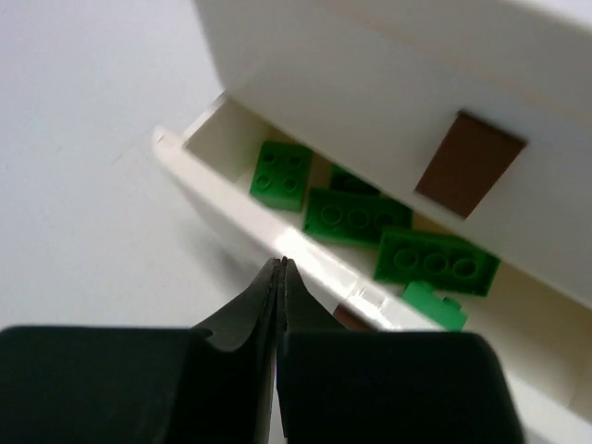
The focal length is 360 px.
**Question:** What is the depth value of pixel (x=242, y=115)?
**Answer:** Depth: 20.5 centimeters.

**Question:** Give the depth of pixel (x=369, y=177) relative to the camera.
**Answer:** 16.0 centimeters.

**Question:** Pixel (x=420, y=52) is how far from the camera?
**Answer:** Maybe 9.6 centimeters.

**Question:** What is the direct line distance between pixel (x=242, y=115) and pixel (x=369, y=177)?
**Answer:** Straight line: 8.7 centimeters.

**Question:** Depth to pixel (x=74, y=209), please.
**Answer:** About 33.7 centimeters.

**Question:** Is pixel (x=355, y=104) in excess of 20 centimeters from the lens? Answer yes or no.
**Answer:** no

